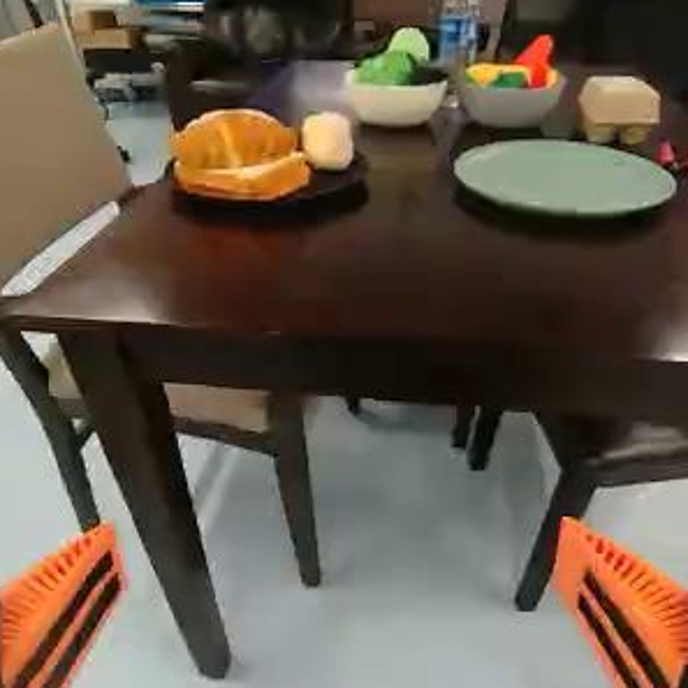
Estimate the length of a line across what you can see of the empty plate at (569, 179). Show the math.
Physical size ≈ 25.5 cm
Edges: (457, 179), (675, 179)
Size in pixels = 675 − 457 = 218 px
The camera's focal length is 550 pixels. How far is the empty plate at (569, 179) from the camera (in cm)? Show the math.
Distance = focal length × physical size ÷ size in pixels = 550 × 25.5 ÷ 218 = 64.3 cm
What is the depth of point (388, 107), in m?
0.837
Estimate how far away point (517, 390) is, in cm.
45.8
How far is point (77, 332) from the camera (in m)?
0.455
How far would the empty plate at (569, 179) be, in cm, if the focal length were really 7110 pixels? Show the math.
Distance = focal length × physical size ÷ size in pixels = 7110 × 25.5 ÷ 218 = 831.7 cm
